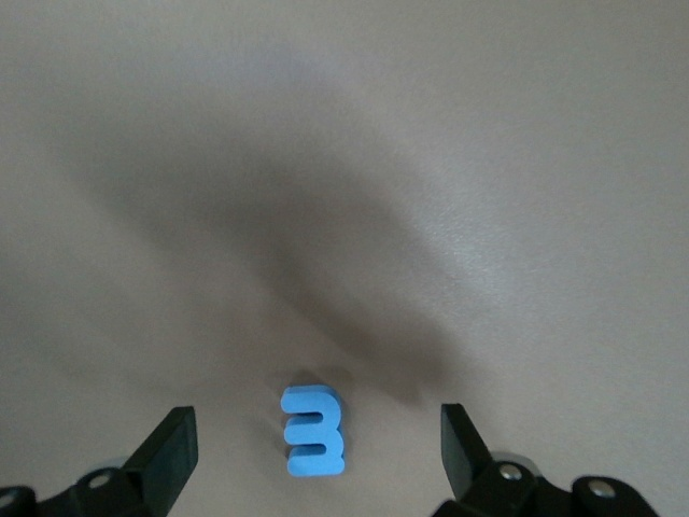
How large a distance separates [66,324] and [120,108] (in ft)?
0.303

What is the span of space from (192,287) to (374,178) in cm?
8.6

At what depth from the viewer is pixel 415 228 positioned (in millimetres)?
165

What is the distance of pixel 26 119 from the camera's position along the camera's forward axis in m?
0.164

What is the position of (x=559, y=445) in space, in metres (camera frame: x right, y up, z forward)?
(0.089, -0.078, 0.173)

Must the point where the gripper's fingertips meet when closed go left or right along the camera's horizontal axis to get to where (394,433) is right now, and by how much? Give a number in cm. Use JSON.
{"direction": "right", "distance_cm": 3.1}

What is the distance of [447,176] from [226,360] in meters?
0.117

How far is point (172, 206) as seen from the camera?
0.548 feet

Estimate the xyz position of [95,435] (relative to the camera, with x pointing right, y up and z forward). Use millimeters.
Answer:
(-109, -76, 179)

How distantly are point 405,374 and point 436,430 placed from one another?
1.10 inches

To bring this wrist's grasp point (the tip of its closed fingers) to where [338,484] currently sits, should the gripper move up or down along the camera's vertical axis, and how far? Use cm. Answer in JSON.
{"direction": "down", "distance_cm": 3.7}

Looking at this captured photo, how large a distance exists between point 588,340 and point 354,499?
0.119 metres

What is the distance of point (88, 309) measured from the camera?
6.79 inches

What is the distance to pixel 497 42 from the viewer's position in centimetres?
15.6

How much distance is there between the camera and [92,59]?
0.529ft

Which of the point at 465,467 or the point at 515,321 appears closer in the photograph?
the point at 465,467

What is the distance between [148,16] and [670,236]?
0.221 metres

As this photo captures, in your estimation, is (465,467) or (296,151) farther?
(296,151)

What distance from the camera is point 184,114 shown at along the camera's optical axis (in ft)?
0.534

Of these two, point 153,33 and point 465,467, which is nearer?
point 465,467

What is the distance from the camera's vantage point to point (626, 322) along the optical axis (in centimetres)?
16.7

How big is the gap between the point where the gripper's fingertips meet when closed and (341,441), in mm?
17

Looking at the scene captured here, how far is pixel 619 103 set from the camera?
0.517ft

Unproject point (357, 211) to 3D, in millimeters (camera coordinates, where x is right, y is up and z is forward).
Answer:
(4, 19, 165)

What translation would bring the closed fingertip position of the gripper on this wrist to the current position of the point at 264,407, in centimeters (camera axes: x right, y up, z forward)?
(-2.4, -0.3, 1.2)
